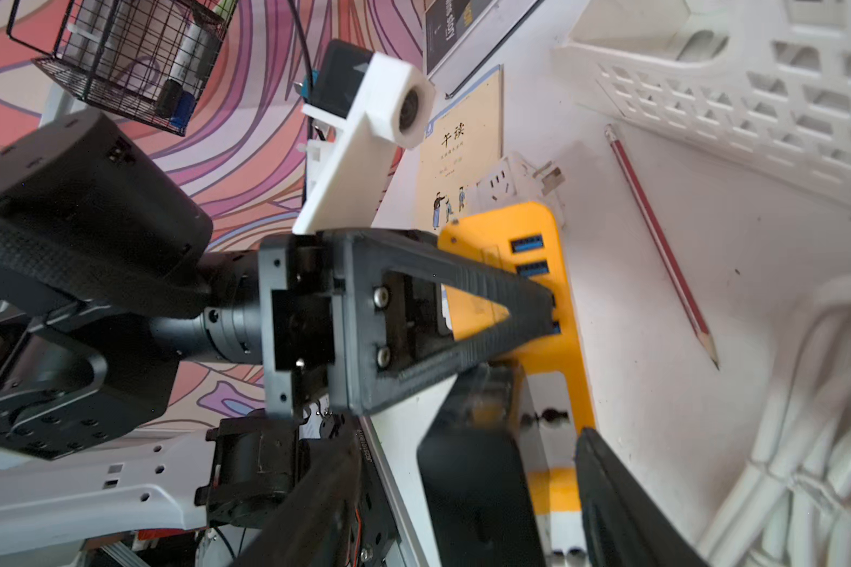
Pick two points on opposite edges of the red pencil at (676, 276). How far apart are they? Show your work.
Physical span ≈ 18.4 cm
Edges: (607, 125), (718, 367)
Span in pixels = √((718 - 607)² + (367 - 125)²) = 266 px
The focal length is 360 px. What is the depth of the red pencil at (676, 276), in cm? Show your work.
Distance from the camera = focal length × physical span / span in pixels = 360 × 18.4 / 266 = 24.9 cm
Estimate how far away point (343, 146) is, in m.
0.160
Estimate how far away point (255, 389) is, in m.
0.658
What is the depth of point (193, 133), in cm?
48.9
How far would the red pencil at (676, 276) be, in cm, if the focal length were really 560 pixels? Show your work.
Distance from the camera = focal length × physical span / span in pixels = 560 × 18.4 / 266 = 38.7 cm
